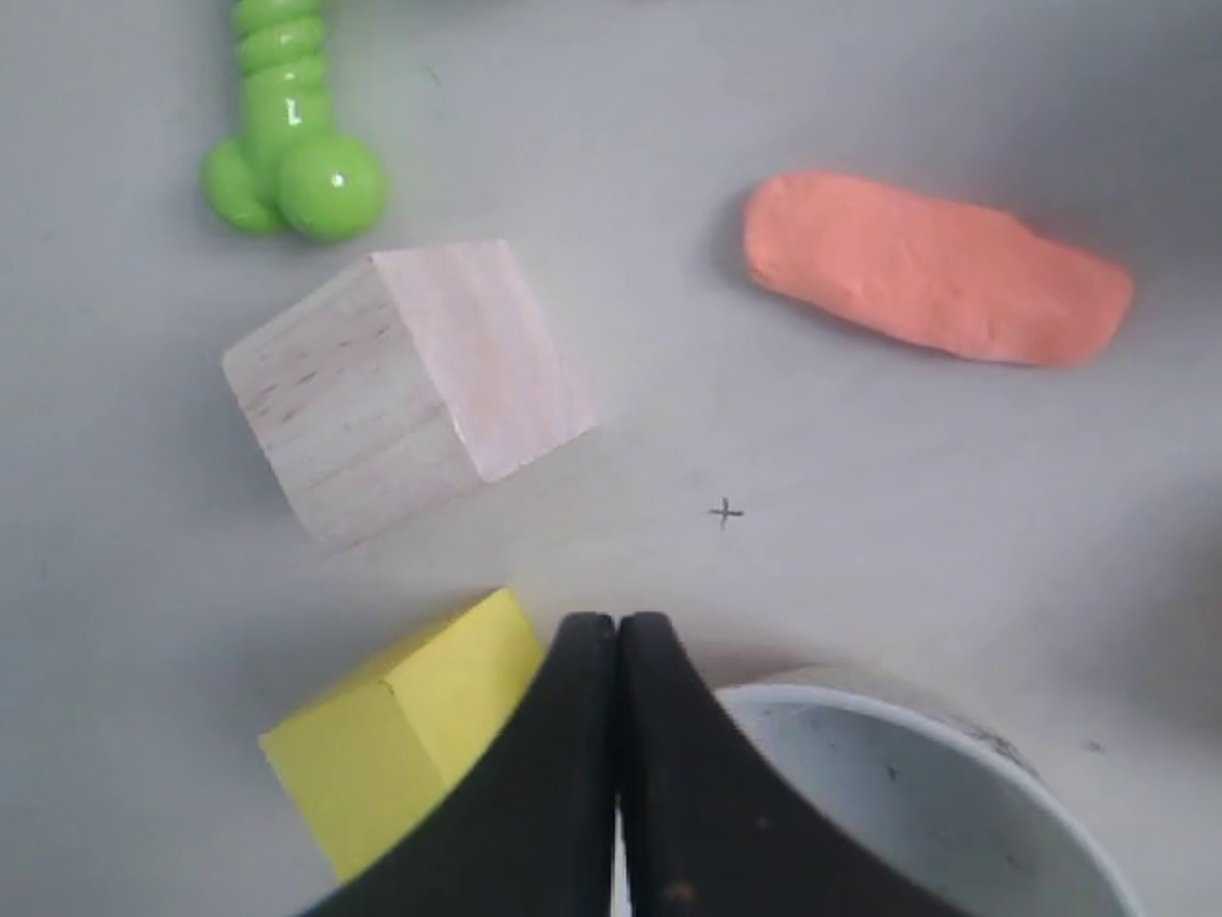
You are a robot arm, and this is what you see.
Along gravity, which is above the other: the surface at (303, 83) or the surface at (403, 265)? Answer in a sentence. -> The one that's higher is the surface at (403, 265).
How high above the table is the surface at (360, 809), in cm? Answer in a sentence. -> The surface at (360, 809) is 6.1 centimeters above the table.
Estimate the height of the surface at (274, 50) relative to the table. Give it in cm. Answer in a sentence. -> The surface at (274, 50) is 2.1 centimeters above the table.
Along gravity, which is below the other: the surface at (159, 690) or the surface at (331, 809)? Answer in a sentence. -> Of the surface at (159, 690) and the surface at (331, 809), the surface at (159, 690) is lower.
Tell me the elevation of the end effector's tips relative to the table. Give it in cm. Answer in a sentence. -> The tool tip's height over the table is 13.4 centimeters.
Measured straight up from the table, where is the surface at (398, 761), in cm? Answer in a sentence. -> Relative to the table, the height of the surface at (398, 761) is 6.2 centimeters.
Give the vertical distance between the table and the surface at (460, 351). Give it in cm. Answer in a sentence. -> Measured up from the table, the surface at (460, 351) is at 4.4 centimeters.
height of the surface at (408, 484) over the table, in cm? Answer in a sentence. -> The surface at (408, 484) is 5.9 centimeters above the table.
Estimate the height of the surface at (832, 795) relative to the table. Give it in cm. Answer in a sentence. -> Relative to the table, the height of the surface at (832, 795) is 0.0 centimeters.
